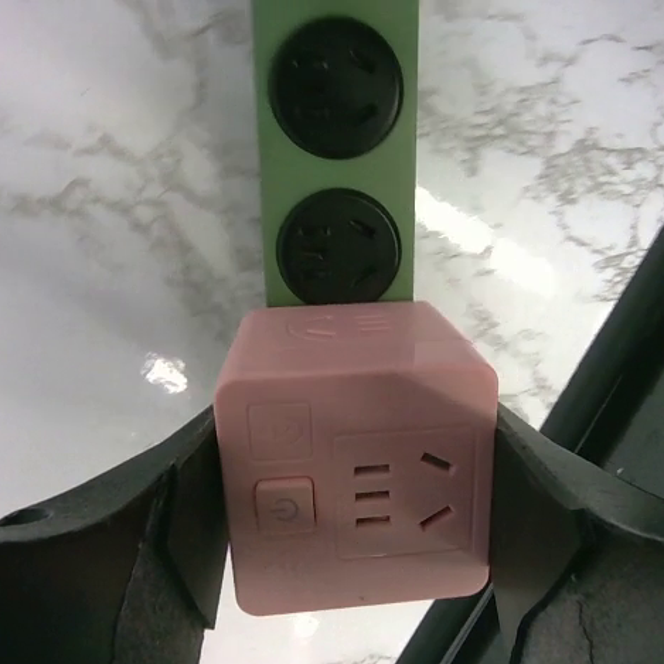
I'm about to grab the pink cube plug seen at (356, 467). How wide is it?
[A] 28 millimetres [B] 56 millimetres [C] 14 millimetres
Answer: [B]
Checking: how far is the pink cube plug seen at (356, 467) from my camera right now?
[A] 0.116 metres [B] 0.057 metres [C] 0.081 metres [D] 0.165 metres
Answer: [A]
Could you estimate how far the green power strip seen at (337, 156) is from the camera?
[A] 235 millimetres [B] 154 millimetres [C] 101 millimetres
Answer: [B]
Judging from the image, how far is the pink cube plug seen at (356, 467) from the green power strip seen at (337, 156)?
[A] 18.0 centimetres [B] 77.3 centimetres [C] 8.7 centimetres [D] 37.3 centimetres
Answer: [C]
